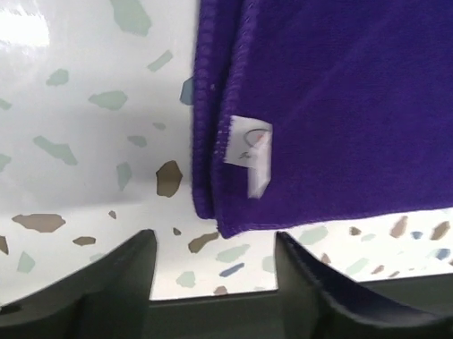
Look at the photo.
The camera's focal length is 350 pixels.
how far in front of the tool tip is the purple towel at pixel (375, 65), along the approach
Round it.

2 inches

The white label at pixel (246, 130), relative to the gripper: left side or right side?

Right

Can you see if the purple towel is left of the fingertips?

No

